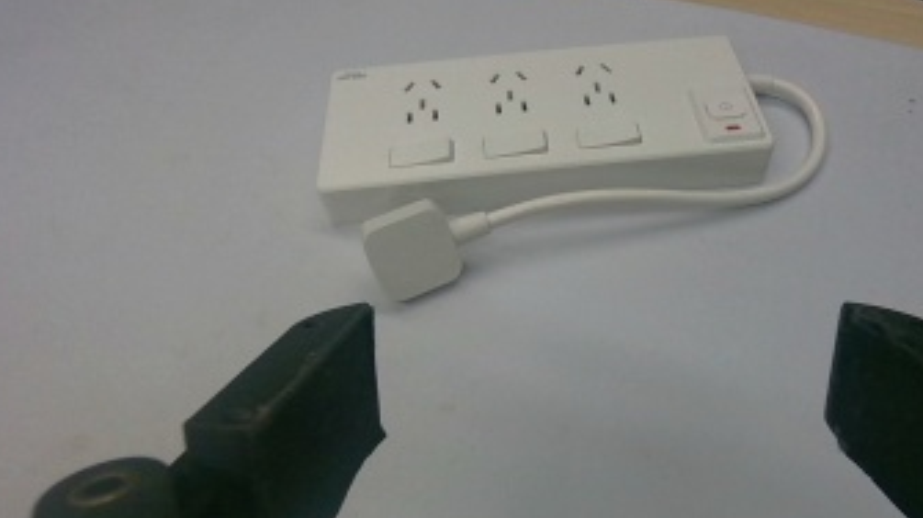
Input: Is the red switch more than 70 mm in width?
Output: No
